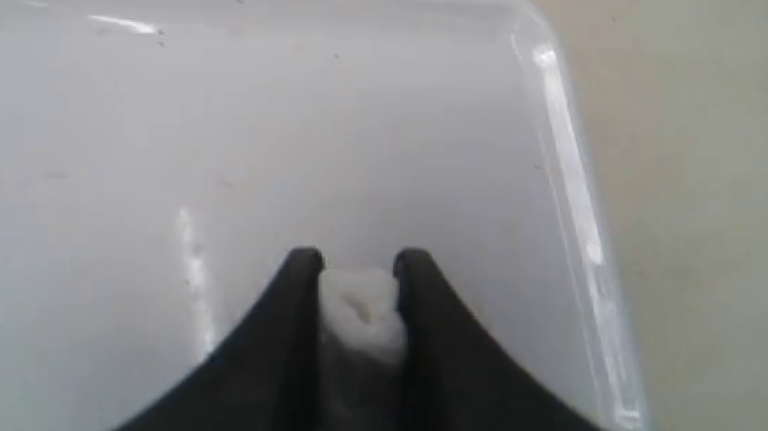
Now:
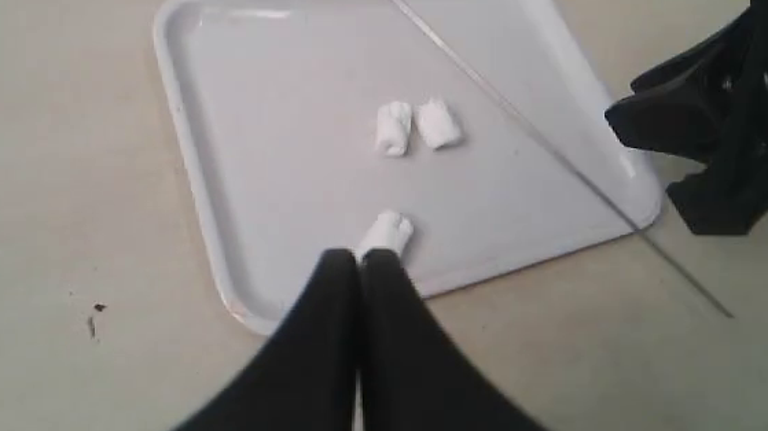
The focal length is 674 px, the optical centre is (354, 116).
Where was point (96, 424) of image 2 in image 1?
out of view
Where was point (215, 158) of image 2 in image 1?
out of view
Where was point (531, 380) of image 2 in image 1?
out of view
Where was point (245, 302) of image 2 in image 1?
out of view
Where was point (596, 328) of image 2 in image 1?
out of view
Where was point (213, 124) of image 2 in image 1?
out of view
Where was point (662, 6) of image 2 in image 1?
[688, 96]
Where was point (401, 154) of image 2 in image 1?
hidden
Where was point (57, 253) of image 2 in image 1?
out of view
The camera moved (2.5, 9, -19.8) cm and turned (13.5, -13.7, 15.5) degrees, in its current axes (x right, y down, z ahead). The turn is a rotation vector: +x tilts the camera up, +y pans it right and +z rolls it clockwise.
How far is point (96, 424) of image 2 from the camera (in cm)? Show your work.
In image 1: out of view, so can't triangulate
Estimated depth ~ 26.7 cm
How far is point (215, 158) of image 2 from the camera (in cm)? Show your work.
In image 1: out of view, so can't triangulate
Estimated depth ~ 33.5 cm
